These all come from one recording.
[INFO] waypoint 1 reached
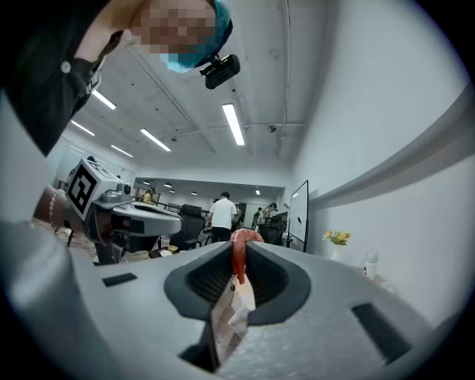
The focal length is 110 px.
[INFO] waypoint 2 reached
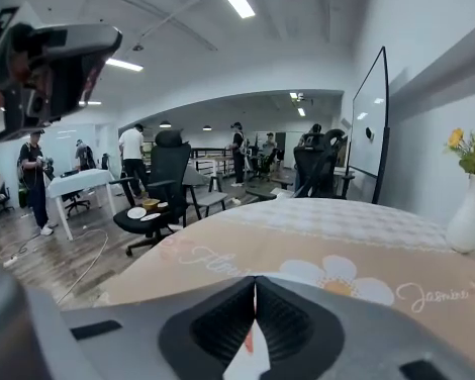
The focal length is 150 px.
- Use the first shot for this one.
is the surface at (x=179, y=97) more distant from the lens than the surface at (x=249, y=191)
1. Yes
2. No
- 2
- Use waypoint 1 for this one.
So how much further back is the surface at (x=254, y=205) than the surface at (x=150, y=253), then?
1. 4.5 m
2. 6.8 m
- 1
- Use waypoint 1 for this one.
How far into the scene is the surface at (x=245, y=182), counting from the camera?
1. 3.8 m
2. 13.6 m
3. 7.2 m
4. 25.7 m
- 1
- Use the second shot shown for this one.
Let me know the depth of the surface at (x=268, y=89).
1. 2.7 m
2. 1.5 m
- 1
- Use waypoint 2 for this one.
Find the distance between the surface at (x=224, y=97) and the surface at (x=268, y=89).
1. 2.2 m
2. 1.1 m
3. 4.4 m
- 2
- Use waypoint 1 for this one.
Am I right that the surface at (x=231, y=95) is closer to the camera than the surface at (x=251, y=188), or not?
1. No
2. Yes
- 2
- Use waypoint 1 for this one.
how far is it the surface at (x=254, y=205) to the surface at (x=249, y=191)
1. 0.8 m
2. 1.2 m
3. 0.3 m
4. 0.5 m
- 1
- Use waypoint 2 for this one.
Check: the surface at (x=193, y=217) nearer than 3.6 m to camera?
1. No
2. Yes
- 2
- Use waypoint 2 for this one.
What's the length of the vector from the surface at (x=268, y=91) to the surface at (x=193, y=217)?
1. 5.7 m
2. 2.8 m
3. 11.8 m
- 2
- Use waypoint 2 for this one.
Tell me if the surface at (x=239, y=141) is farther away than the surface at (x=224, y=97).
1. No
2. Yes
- 2
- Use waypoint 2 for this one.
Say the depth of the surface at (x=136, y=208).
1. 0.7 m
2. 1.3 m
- 2
